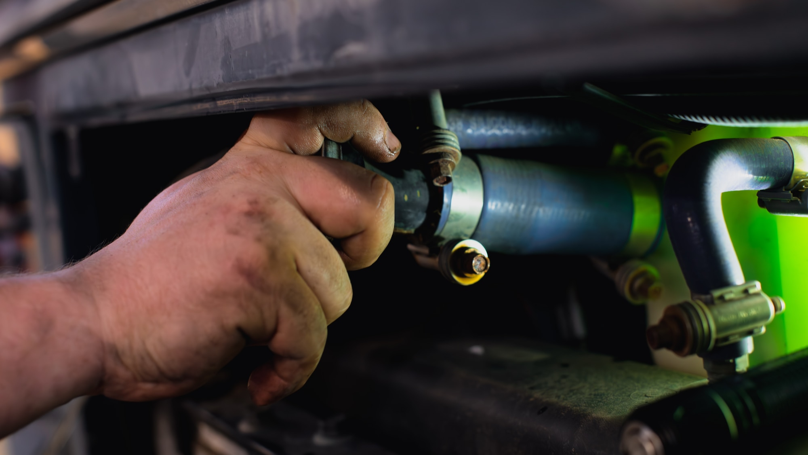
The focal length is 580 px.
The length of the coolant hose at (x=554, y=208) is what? 10 centimetres
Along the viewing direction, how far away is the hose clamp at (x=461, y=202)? 24 centimetres
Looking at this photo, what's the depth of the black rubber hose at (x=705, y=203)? 22 centimetres
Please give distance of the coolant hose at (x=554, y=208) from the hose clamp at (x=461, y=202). 5 centimetres
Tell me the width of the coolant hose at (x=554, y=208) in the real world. 4 centimetres
